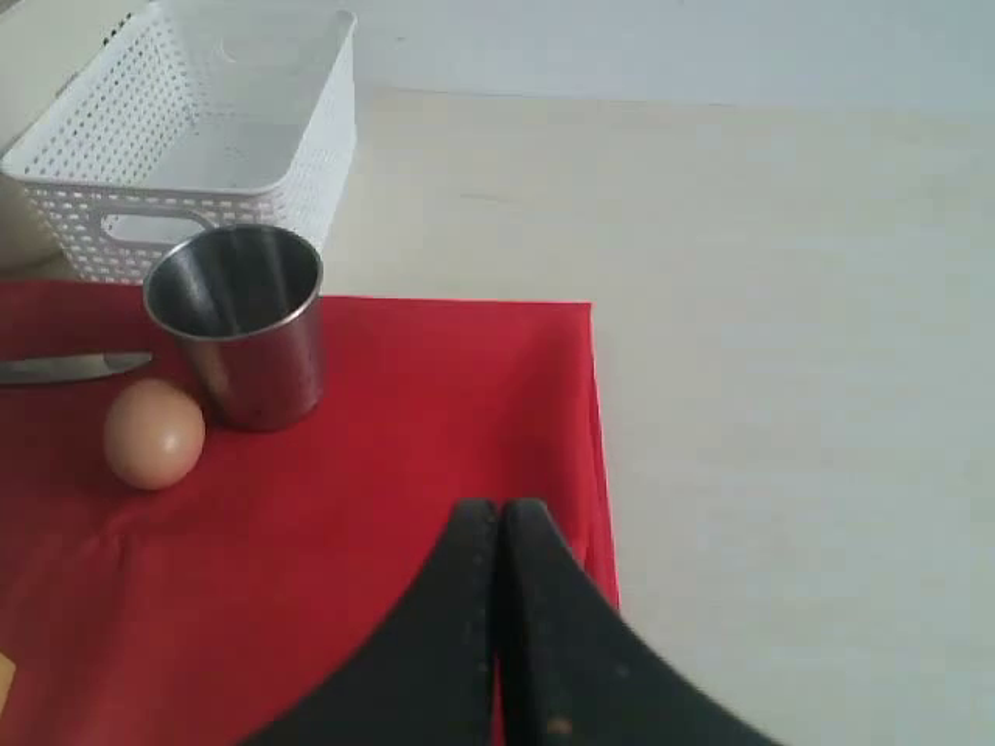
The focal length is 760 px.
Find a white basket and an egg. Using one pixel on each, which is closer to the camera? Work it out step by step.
White basket: pixel (195, 126), depth ~ 57.1 cm
Egg: pixel (153, 437), depth ~ 33.8 cm
Compare the depths: 33.8 < 57.1
Closer to the camera: egg
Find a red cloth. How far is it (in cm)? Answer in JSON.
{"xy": [391, 451], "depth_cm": 37.4}
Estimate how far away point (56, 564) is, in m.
0.331
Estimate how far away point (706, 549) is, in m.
0.348
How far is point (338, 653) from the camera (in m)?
0.308
